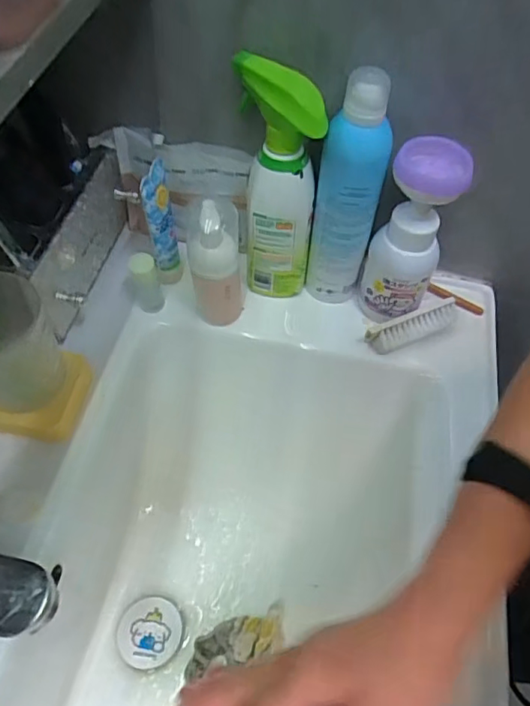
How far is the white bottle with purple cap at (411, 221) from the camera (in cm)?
50.9
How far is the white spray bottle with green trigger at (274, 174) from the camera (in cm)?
50.8
